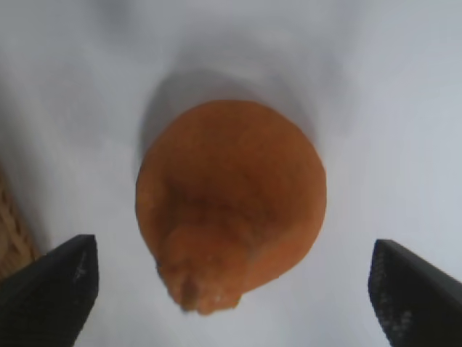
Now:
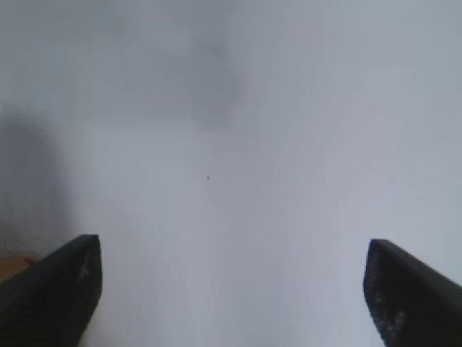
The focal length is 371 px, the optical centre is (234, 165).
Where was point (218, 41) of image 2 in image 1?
out of view
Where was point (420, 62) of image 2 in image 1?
out of view
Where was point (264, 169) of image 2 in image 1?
out of view
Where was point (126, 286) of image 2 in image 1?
[82, 130]
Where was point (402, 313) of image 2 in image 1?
on the gripper
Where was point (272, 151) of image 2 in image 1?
out of view
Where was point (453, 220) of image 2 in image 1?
out of view
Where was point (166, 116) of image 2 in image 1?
out of view
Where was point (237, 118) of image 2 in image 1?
out of view
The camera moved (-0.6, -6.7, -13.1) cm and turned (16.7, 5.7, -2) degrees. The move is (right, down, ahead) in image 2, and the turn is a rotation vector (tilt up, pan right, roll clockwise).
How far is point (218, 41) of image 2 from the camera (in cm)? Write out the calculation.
Match in image 1: out of view, so can't triangulate
Estimated depth ≈ 28.9 cm
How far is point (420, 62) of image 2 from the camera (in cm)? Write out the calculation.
Match in image 1: out of view, so can't triangulate
Estimated depth ≈ 28.1 cm
